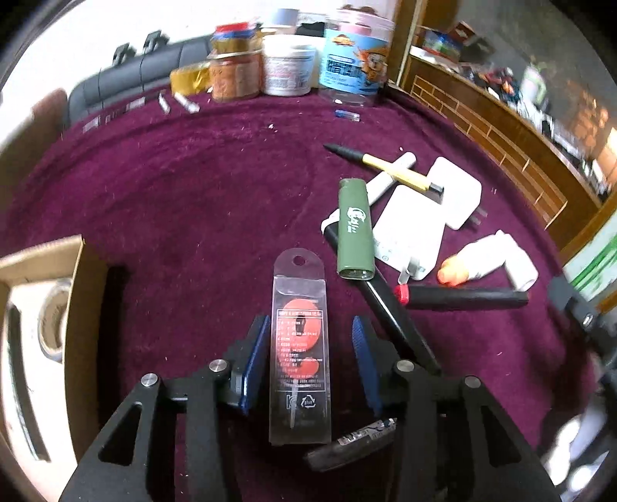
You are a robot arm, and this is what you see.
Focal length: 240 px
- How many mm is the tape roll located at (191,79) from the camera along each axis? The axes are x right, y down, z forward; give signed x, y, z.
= [-212, -328, 294]
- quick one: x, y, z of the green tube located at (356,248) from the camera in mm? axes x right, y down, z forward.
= [26, -7, 128]
